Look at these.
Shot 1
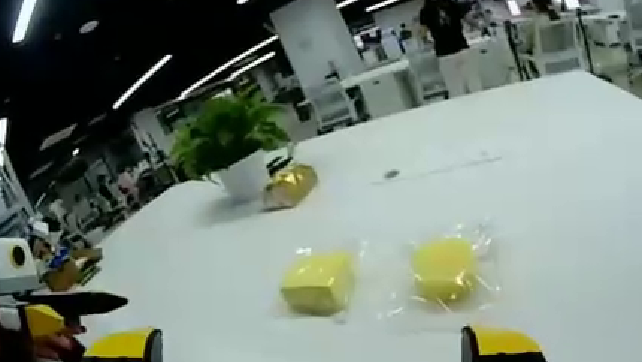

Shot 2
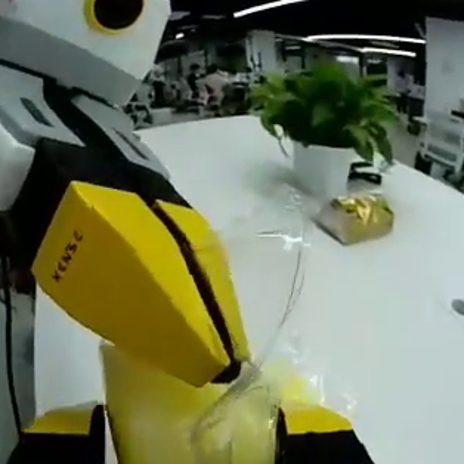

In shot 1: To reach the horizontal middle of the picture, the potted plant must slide right.
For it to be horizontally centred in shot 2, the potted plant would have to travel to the left.
